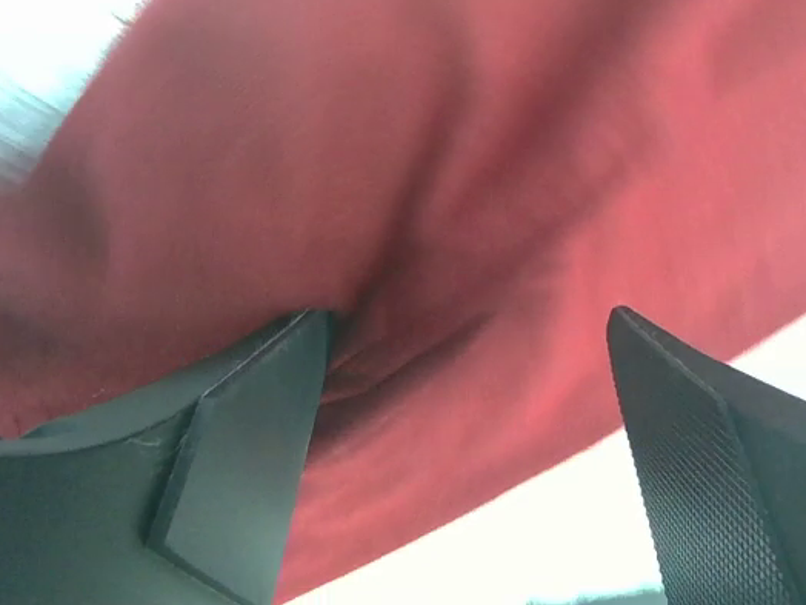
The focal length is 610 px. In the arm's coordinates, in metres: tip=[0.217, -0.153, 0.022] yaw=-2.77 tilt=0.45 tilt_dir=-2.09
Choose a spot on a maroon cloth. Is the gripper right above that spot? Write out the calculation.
Maroon cloth: pixel (465, 110)
Going straight down, the gripper lands at: (447, 288)
Gap right in the picture ≈ 0.003 m
Gap up in the picture ≈ 0.050 m
Picture right, in the arm's axes = (cos(yaw), sin(yaw)) = (cos(-2.77), sin(-2.77)) = (-0.932, -0.363)
Picture up, in the arm's axes = (-sin(yaw), cos(yaw)) = (0.363, -0.932)
Move = gap right * picture right + gap up * picture up = 0.003 * (-0.932, -0.363) + 0.050 * (0.363, -0.932) = (0.015, -0.048) m
Target = tip + move = (0.217, -0.153) + (0.015, -0.048) = (0.232, -0.201) m
Distance to move = sqrt(0.015^2 + (-0.048)^2) = 0.050 m
Lined up (within 0.02 m)? 0.050 >= 0.02, so no
